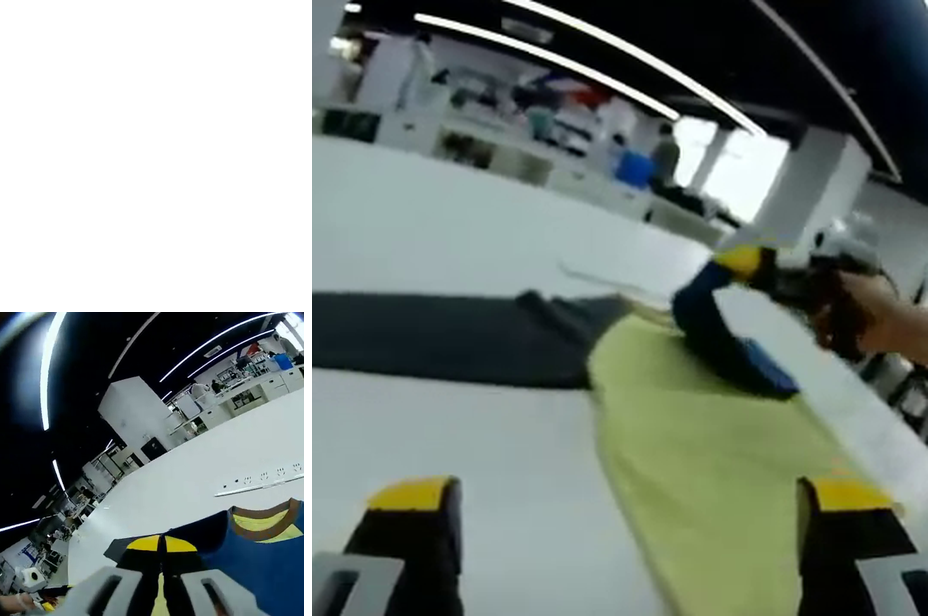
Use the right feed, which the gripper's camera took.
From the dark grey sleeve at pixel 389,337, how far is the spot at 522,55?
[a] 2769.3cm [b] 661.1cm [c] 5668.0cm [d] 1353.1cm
[b]

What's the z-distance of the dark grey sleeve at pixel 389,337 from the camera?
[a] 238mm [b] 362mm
[a]

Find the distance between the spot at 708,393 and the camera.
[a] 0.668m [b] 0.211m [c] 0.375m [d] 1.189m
[c]

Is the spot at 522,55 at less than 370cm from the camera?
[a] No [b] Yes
[a]

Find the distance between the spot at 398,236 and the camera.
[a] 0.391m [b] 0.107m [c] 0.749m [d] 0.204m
[a]

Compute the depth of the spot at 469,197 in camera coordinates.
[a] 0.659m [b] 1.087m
[a]

